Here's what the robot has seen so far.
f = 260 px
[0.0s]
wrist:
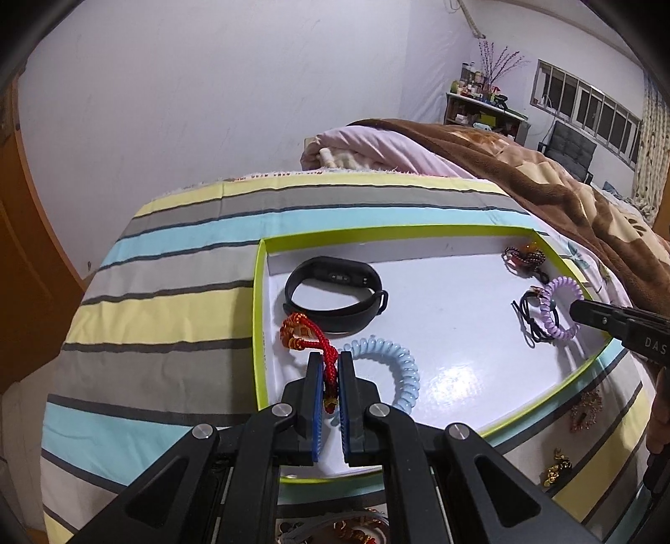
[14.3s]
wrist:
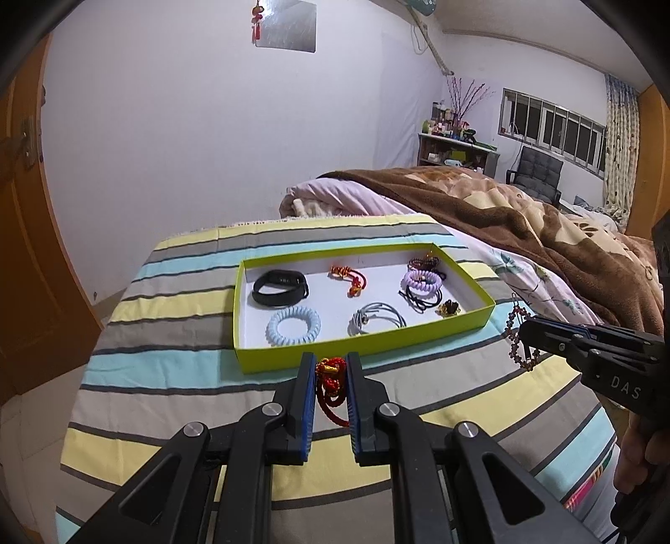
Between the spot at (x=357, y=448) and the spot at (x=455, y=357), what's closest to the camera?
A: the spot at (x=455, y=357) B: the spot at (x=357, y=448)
B
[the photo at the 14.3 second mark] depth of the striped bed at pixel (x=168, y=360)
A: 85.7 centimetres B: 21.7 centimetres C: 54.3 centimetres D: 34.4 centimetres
B
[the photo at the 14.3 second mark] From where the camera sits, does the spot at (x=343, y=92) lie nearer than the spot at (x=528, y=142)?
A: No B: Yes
B
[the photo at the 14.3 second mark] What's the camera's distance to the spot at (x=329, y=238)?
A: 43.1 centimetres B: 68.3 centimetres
A
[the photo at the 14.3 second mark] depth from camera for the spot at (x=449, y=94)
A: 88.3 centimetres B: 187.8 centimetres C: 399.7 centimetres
B
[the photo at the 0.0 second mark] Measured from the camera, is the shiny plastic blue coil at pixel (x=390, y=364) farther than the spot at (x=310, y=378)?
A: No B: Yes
B
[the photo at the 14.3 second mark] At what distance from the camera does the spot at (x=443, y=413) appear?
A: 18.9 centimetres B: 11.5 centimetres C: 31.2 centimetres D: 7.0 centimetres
A
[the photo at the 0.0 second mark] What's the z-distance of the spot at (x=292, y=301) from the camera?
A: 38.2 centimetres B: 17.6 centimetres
B
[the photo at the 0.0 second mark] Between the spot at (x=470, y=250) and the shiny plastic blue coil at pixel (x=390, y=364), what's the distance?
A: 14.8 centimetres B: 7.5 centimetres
A
